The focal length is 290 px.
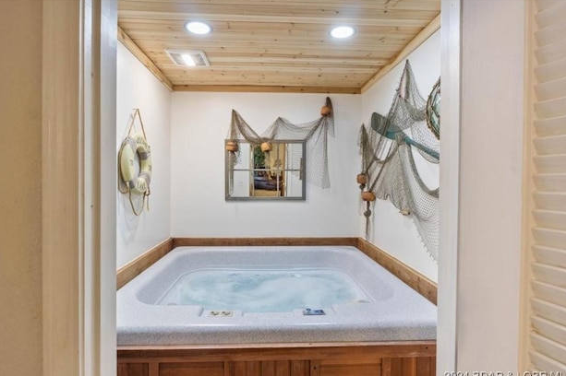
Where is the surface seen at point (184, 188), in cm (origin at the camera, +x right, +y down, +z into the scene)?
(-105, 0, 307)

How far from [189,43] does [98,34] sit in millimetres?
1743

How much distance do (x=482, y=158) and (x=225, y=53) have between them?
6.96ft

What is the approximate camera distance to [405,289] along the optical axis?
1.93 meters

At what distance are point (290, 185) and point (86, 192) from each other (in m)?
2.64

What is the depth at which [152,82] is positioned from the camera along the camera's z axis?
8.18 ft

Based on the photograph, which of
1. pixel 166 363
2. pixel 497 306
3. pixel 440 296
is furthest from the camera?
pixel 166 363

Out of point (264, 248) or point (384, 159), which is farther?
point (264, 248)

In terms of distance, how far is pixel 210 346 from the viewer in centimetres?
133

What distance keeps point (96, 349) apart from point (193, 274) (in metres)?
2.37

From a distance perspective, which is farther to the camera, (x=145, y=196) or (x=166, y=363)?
(x=145, y=196)

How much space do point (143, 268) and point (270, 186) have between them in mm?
1427

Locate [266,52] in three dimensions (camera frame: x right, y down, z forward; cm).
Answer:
(-13, -103, 220)

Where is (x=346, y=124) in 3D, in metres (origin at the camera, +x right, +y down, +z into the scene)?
(0.68, -0.68, 3.13)

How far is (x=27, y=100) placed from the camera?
0.50m

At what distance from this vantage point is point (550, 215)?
46cm

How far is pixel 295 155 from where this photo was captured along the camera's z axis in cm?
310

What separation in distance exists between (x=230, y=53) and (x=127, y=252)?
1.65 m

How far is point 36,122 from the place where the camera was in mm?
499

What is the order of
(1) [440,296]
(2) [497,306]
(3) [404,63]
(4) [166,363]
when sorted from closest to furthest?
(2) [497,306], (1) [440,296], (4) [166,363], (3) [404,63]

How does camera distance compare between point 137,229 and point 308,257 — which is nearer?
point 137,229

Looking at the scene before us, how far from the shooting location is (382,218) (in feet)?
8.38

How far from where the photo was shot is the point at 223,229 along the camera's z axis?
122 inches
